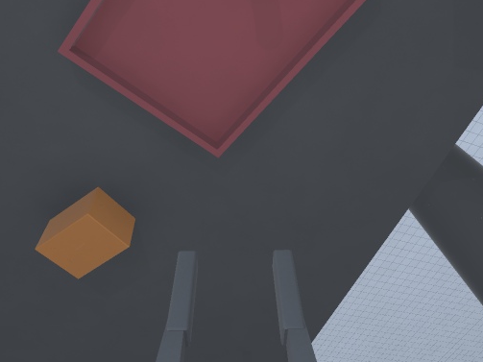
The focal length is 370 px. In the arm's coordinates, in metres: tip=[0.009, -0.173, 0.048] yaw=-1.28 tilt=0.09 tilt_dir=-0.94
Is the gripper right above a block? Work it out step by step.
Block: pixel (86, 233)
Going straight down, the gripper lands at: (218, 115)
Offset right in the picture ≈ -0.081 m
Offset up in the picture ≈ -0.062 m
Picture right, in the arm's axes = (cos(yaw), sin(yaw)) = (cos(-1.28), sin(-1.28)) = (0.287, -0.958)
Picture up, in the arm's axes = (-sin(yaw), cos(yaw)) = (0.958, 0.287)
Move = offset right · picture right + offset up · picture up = -0.081 · (0.287, -0.958) + (-0.062) · (0.958, 0.287) = (-0.083, 0.060) m
Goal = tip + move = (0.009, -0.173) + (-0.083, 0.060) = (-0.074, -0.113) m
Distance to move = √((-0.083)² + 0.060²) = 0.102 m
Lined up (within 0.02 m)? 0.102 ≥ 0.02, so no
